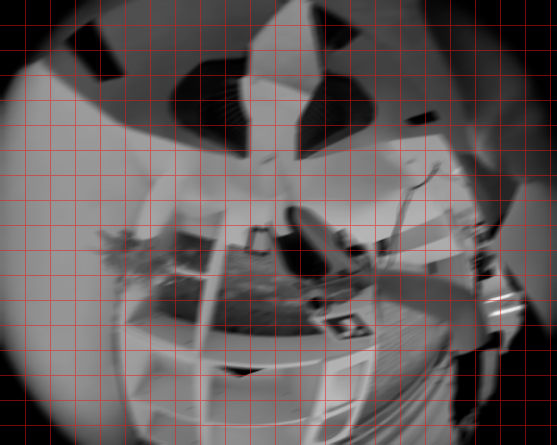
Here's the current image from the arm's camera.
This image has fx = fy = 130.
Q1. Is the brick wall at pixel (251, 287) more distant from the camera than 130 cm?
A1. No

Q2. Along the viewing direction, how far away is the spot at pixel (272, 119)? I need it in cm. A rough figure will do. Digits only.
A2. 18

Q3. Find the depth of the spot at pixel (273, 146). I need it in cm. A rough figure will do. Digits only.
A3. 23

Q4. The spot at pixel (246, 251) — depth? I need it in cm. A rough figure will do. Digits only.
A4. 63

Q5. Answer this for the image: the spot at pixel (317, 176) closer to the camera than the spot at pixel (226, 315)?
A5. Yes

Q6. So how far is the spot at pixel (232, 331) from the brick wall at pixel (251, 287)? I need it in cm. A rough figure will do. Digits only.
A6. 25

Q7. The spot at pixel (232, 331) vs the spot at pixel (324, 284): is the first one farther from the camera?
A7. Yes

